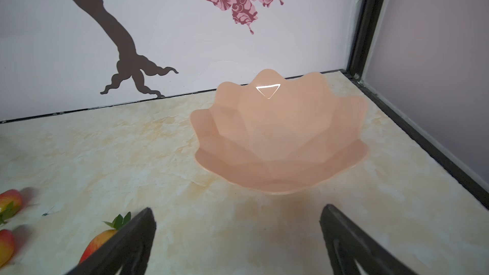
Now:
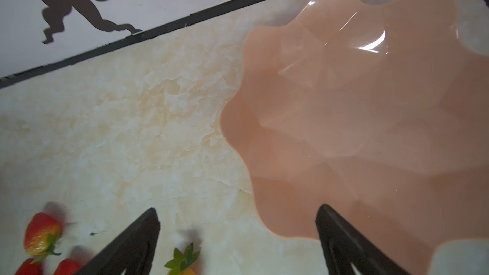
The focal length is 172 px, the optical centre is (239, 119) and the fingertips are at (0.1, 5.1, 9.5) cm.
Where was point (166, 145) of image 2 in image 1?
[149, 151]
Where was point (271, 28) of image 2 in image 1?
[234, 84]
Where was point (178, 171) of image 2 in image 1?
[149, 168]
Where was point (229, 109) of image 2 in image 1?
[198, 113]
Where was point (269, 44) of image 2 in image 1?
[232, 91]
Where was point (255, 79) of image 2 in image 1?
[221, 108]
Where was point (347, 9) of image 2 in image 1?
[277, 81]
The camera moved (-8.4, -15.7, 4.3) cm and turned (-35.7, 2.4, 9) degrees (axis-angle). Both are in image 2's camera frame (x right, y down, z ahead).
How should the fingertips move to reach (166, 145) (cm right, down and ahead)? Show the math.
Same point in image 1: (149, 151)
Lens distortion: small
Without the rotation = (149, 151) rotated by (35.7, -2.4, -9) degrees = (131, 55)
Parallax in y = 55 - 145 = -90 px
Pixels from centre = 55 - 119 = -64 px
Depth = (focal length · move down - pixels from centre · move ahead) / parallax = (172 · (-15.7) - (-64) · 4.3) / (-90) = (-2700.4 - (-275.2)) / (-90) = -2425.2 / (-90) = 26.9 cm
Right of the camera ≈ -11.3 cm
Down from the camera ≈ 3.7 cm
From the fingertips = (right, down, depth) - fingertips = (-11.3, 3.7, 26.9) - (0.1, 5.1, 9.5) = (-11.4, -1.4, 17.4) cm
Is that point where the fingertips would close? no
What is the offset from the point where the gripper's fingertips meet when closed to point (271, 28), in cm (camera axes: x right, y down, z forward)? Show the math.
Same point in image 1: (234, 84)
Lens distortion: small
Without the rotation = (234, 84) rotated by (35.7, -2.4, -9) degrees = (204, -64)
Parallax in y = -64 - 28 = -92 px
Pixels from centre = -64 - 119 = -183 px
Depth = (focal length · move down - pixels from centre · move ahead) / parallax = (172 · (-15.7) - (-183) · 4.3) / (-92) = (-2700.4 - (-786.9)) / (-92) = -1913.5 / (-92) = 20.8 cm
Right of the camera ≈ 3.9 cm
Down from the camera ≈ -10.3 cm
From the fingertips = (right, down, depth) - fingertips = (3.9, -10.3, 20.8) - (0.1, 5.1, 9.5) = (3.8, -15.4, 11.3) cm
Is that point where the fingertips would close? no
